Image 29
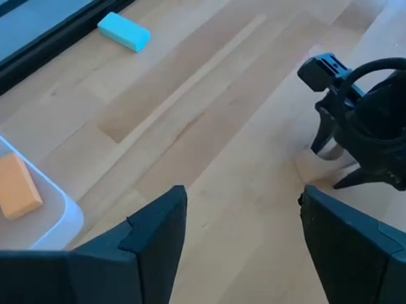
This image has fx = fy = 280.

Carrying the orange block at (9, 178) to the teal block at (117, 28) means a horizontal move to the right in the frame.
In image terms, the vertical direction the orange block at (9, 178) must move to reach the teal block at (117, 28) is up.
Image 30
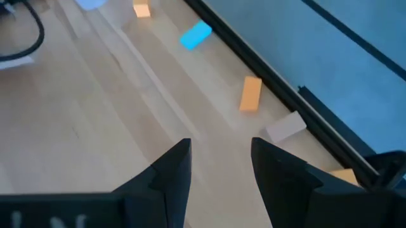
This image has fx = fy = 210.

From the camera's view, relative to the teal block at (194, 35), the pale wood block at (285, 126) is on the right.
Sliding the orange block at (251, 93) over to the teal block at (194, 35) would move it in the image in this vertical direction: up.
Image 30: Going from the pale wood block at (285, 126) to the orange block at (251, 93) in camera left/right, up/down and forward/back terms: 46 millimetres to the left, 54 millimetres up and 36 millimetres forward.
